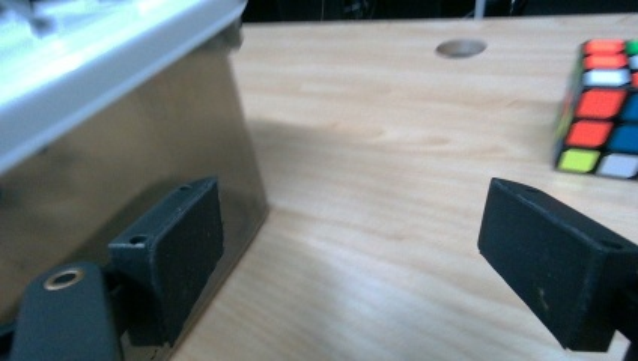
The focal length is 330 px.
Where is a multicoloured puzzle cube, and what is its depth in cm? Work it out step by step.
Position in the image: (596, 149)
Edges: (596, 39), (596, 173)
Size in pixels = 173 - 39 = 134 px
Actual size ≈ 7.7 cm
Depth = focal length · actual size / size in pixels = 330 · 7.7 / 134 = 19.0 cm
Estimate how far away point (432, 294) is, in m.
0.157
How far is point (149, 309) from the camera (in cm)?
6.6
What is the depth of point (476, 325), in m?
0.143
